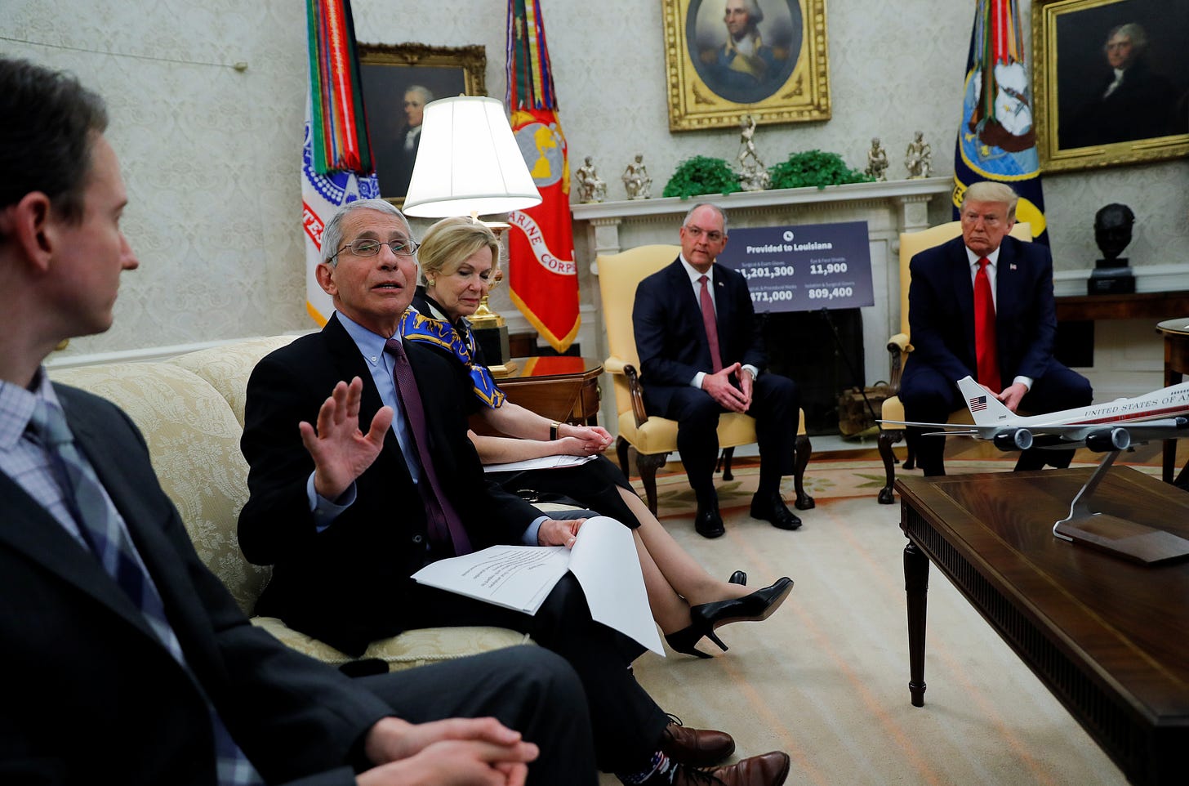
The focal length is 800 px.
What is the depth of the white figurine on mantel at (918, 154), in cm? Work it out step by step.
Edge pixels: (918, 131), (918, 178)
Actual span ≈ 30.2 cm
Apparent span = 178 - 131 = 47 px
Distance = focal length * actual span / apparent span = 800 * 30.2 / 47 = 514.0 cm
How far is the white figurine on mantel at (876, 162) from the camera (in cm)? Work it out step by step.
Edge pixels: (880, 139), (873, 180)
Actual span ≈ 26.9 cm
Apparent span = sqrt((880 - 873)^2 + (180 - 139)^2) = 42 px
Distance = focal length * actual span / apparent span = 800 * 26.9 / 42 = 512.4 cm
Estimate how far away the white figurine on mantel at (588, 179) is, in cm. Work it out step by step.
Edge pixels: (587, 156), (594, 202)
Actual span ≈ 30.7 cm
Apparent span = sqrt((594 - 587)^2 + (202 - 156)^2) = 47 px
Distance = focal length * actual span / apparent span = 800 * 30.7 / 47 = 522.6 cm
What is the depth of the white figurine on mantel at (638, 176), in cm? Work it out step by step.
Edge pixels: (637, 154), (649, 198)
Actual span ≈ 29.8 cm
Apparent span = sqrt((649 - 637)^2 + (198 - 154)^2) = 46 px
Distance = focal length * actual span / apparent span = 800 * 29.8 / 46 = 518.3 cm
